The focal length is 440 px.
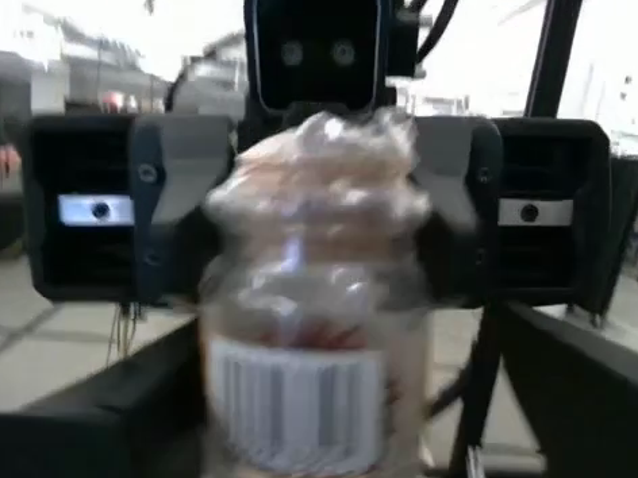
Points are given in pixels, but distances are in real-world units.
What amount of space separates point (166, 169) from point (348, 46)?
7.5 centimetres

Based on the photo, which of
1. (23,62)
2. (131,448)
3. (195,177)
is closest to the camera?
(131,448)

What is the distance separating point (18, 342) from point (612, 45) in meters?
5.412

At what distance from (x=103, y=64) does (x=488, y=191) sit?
538.7cm

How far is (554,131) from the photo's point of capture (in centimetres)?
13.1

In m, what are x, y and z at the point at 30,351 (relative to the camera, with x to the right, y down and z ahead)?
(-1.788, 0.699, 2.719)

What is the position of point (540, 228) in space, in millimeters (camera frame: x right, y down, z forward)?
(69, -3, 134)

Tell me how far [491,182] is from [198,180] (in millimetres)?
82

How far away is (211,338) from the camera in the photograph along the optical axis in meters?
0.072

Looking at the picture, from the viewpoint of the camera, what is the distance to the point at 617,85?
407.8 cm

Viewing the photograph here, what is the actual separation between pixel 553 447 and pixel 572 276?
0.076 metres

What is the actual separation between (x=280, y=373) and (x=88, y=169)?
0.103 metres

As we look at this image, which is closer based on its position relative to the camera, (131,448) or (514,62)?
(131,448)

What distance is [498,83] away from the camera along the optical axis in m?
3.998

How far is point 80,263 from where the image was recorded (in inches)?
5.53

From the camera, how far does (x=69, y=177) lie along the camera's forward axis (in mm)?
133

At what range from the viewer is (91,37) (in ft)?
14.892

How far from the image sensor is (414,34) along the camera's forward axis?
5.88 inches

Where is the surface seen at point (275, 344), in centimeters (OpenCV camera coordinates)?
(-0.7, 1.6, 6.6)

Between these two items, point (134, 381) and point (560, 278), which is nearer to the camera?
point (134, 381)

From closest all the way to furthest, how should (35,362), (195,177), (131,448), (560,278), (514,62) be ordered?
(131,448) < (195,177) < (560,278) < (35,362) < (514,62)

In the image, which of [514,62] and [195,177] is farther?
[514,62]

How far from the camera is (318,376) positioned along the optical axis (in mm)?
65
